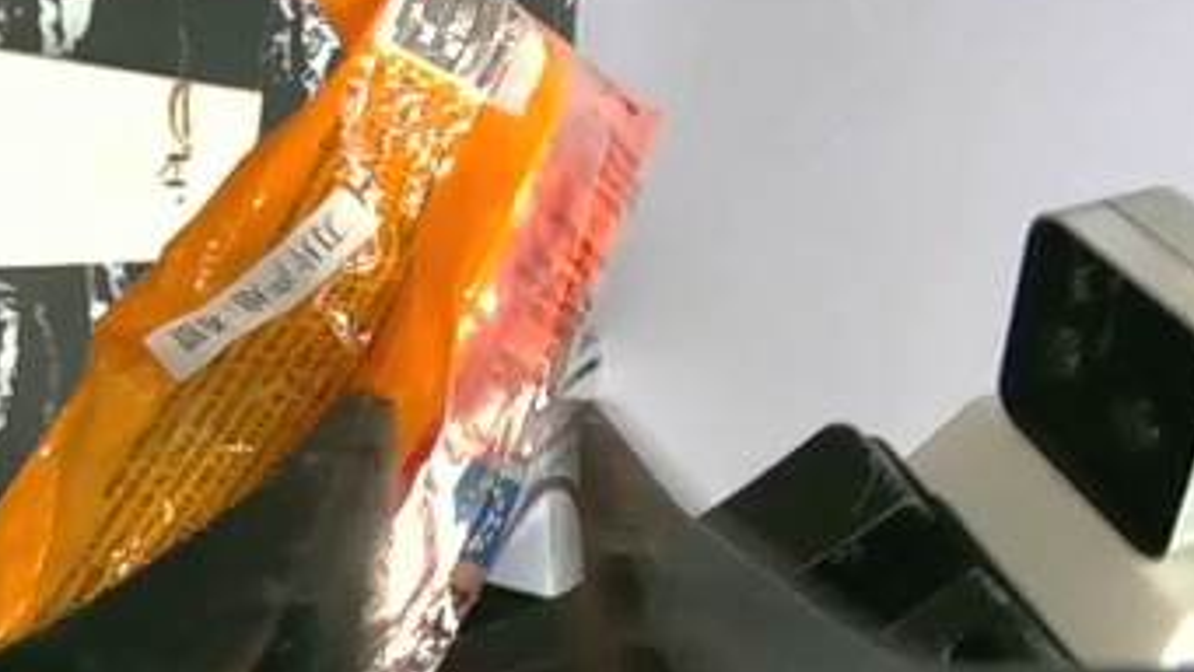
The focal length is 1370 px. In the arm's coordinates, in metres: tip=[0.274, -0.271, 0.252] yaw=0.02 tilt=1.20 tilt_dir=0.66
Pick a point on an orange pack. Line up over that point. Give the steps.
Orange pack: at (341, 264)
Where the gripper would land: (287, 378)
Offset right in the image ≈ 0.007 m
Offset up in the image ≈ 0.013 m
Image right, in the arm's axes = (cos(yaw), sin(yaw)) = (cos(0.02), sin(0.02)) = (1.000, 0.020)
Image up, in the arm's axes = (-sin(yaw), cos(yaw)) = (-0.020, 1.000)
Move = offset right · image right + offset up · image up = 0.007 · (1.000, 0.020) + 0.013 · (-0.020, 1.000) = (0.007, 0.013) m
Target = tip + move = (0.274, -0.271) + (0.007, 0.013) = (0.281, -0.258) m
Distance to move = √(0.007² + 0.013²) = 0.015 m
Lined up already (within 0.02 m)? 0.015 < 0.02, so yes
